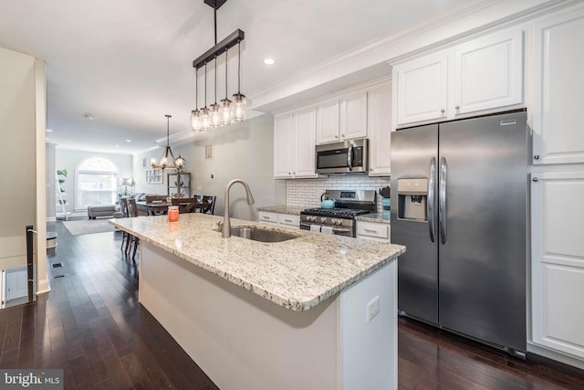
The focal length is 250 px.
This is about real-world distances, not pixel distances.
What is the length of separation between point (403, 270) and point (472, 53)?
186 cm

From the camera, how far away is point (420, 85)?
2.26 m

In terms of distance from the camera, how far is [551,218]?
173 centimetres

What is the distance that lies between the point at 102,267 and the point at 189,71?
10.2 feet

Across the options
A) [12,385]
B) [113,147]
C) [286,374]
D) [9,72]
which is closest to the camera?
[286,374]

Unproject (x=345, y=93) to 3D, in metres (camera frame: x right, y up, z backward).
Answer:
(0.65, 1.24, -3.11)

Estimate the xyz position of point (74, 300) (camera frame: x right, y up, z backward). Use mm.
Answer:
(-2341, -1129, -2740)

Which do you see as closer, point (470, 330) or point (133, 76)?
point (470, 330)

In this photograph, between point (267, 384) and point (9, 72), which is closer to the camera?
point (267, 384)

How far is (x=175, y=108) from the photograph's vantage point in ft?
14.8

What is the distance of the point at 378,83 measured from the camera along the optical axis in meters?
2.83

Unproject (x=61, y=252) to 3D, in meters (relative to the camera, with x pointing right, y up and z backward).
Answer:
(-4.19, -1.04, -4.63)

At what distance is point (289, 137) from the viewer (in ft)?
12.5

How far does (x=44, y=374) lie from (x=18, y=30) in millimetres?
2852

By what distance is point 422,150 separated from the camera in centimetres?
216

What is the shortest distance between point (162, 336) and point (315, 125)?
2862mm

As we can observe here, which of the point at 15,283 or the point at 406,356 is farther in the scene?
the point at 15,283

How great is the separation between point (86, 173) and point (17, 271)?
8880mm

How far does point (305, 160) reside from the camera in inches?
142

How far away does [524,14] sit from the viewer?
1.77 meters

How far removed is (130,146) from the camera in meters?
9.14

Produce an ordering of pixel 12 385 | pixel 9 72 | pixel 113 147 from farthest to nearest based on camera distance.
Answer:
pixel 113 147
pixel 9 72
pixel 12 385

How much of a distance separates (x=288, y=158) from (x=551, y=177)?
2.81 meters
